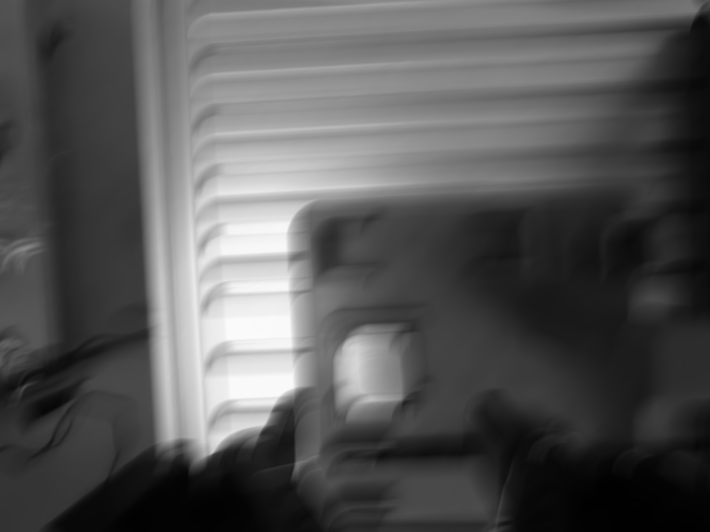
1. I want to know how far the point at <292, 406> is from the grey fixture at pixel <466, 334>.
17.2 centimetres or so.
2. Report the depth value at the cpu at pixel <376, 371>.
Roughly 26.4 centimetres from the viewpoint.
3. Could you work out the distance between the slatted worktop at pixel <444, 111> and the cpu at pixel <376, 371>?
Around 17.2 centimetres.
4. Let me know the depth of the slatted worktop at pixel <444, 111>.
28.2 centimetres, roughly.
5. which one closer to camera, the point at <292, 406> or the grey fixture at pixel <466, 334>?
The point at <292, 406> is closest.
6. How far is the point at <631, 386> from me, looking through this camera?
I'd estimate 15.1 centimetres.
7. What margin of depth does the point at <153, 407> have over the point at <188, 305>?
83.5 centimetres, approximately.
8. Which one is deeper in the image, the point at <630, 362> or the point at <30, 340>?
The point at <30, 340> lies farther out.
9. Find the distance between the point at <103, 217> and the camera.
Estimated at 110.2 centimetres.
